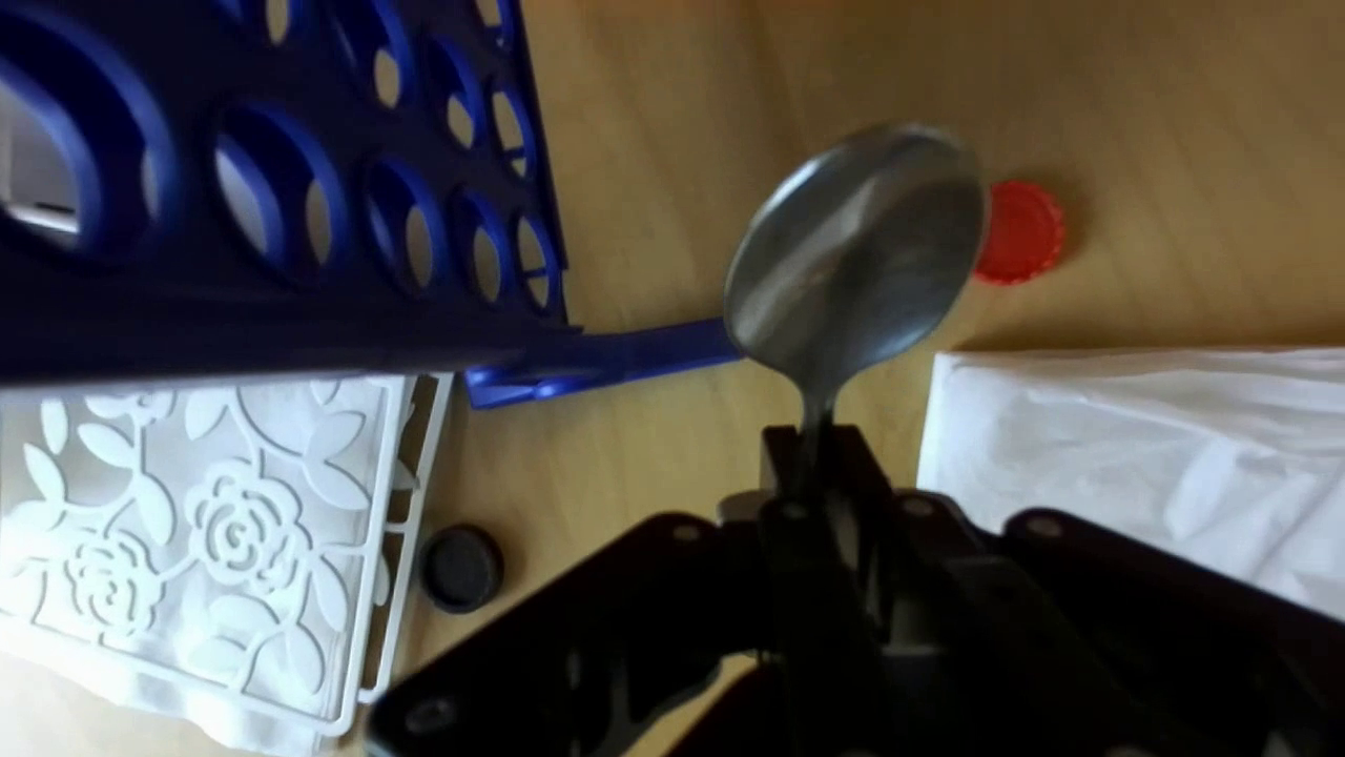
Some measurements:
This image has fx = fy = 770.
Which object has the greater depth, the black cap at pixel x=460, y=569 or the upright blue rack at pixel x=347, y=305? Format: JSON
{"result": "black cap"}
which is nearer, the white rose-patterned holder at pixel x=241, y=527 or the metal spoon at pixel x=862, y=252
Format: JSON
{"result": "metal spoon"}
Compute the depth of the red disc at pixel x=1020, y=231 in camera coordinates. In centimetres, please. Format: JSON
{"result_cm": 24.2}
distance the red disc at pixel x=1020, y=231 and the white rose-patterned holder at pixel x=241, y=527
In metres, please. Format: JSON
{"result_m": 0.276}
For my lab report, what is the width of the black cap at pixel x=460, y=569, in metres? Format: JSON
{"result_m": 0.032}
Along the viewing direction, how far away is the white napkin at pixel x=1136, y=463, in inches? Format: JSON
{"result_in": 9.2}
